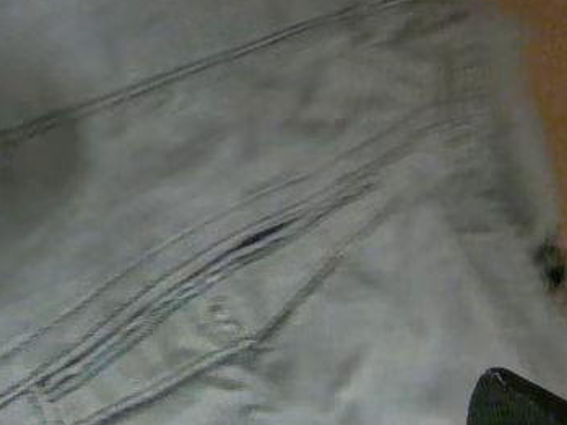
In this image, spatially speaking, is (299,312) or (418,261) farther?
(418,261)

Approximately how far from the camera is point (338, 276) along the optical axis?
19.3 cm

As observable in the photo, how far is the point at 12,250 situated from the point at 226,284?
65mm

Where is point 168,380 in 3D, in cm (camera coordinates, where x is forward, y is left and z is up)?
(15.1, 3.4, -4.9)

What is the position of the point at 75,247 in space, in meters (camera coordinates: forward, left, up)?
(0.135, 0.055, -0.009)

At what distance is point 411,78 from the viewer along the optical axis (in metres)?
0.211

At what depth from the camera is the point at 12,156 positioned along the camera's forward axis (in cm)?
12.8

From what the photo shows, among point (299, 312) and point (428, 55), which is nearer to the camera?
point (299, 312)

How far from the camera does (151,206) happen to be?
14.9cm

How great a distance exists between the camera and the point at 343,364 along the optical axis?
195mm

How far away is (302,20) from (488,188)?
0.114 meters

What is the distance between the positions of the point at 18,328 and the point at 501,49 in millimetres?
224

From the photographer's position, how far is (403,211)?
0.211 meters

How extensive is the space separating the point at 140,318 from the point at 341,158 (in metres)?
0.092

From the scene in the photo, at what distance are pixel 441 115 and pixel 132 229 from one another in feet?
0.452

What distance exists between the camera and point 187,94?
0.156m

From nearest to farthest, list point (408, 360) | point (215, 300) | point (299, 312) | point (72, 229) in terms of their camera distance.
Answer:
point (72, 229), point (215, 300), point (299, 312), point (408, 360)

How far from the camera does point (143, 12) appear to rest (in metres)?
0.149

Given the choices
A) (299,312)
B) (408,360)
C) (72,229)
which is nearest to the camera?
(72,229)

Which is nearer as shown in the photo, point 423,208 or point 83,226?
point 83,226

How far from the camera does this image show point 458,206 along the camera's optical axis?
228 mm

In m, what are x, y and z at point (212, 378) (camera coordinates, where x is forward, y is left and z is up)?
(0.160, 0.022, -0.051)
